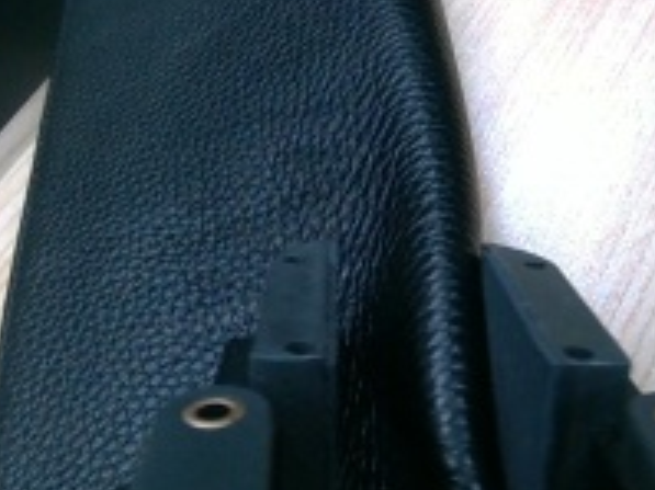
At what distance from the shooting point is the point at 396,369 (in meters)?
0.095

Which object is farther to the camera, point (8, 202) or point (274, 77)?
point (8, 202)

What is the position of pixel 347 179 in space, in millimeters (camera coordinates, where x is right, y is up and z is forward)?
(3, 11, 119)

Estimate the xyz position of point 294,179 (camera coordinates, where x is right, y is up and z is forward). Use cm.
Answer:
(-0.6, 1.1, 12.4)

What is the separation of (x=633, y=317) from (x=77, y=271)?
99 mm

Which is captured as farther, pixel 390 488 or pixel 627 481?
pixel 390 488

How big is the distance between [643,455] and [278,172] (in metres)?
0.081

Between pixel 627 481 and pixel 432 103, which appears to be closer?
pixel 627 481

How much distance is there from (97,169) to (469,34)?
0.287ft

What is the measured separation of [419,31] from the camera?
13.8 centimetres

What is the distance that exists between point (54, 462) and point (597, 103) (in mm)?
117

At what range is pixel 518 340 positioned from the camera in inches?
3.20

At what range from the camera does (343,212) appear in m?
0.115

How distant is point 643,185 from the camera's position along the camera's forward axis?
0.129 meters

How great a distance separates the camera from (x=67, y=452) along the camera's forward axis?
0.346ft

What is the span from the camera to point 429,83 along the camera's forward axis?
0.412ft

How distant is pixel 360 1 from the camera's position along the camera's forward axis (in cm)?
14.9
